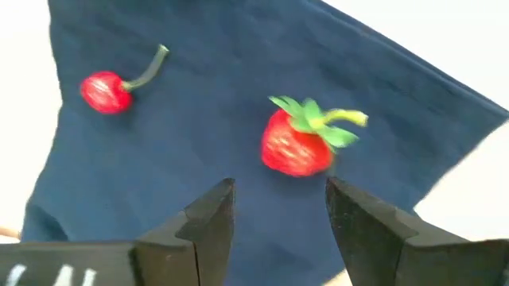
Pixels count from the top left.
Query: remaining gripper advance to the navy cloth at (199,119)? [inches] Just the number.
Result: 1.8
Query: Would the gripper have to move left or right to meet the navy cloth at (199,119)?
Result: left
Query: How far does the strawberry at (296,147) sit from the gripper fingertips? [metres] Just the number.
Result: 0.018
